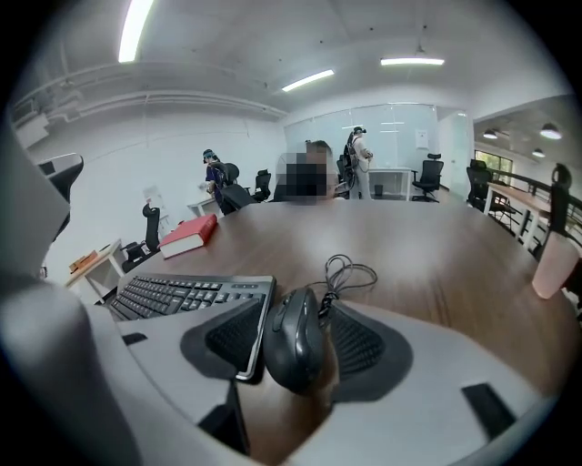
depth from camera for the point at x=208, y=171
Answer: 1.81 m
distance camera the point at x=241, y=143
Answer: 3.04 m
Measure how far the point at x=366, y=135 and the point at x=287, y=150 are from each other.
Answer: 2.44 m
Say the depth of the point at x=381, y=195.
Answer: 3.18 m
